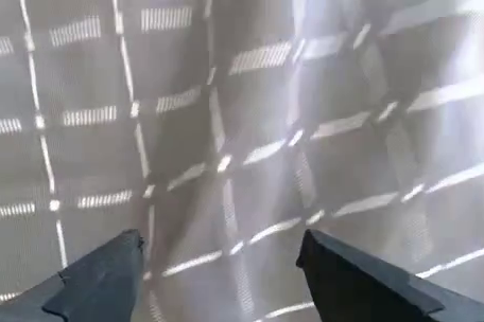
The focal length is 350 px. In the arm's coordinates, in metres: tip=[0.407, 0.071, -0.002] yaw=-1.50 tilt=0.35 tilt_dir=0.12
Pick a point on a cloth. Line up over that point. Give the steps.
Cloth: pixel (220, 123)
Going straight down, the gripper lands at: (228, 238)
Offset right in the image: about -0.004 m
Offset up in the image: about 0.045 m
Image right, in the arm's axes = (cos(yaw), sin(yaw)) = (cos(-1.50), sin(-1.50)) = (0.071, -0.997)
Image up, in the arm's axes = (-sin(yaw), cos(yaw)) = (0.997, 0.071)
Move = offset right * image right + offset up * image up = -0.004 * (0.071, -0.997) + 0.045 * (0.997, 0.071) = (0.045, 0.007) m
Target = tip + move = (0.407, 0.071) + (0.045, 0.007) = (0.452, 0.078) m
Distance to move = sqrt(0.045^2 + 0.007^2) = 0.046 m
Lined up before moving (within 0.02 m)? 0.046 >= 0.02, so no
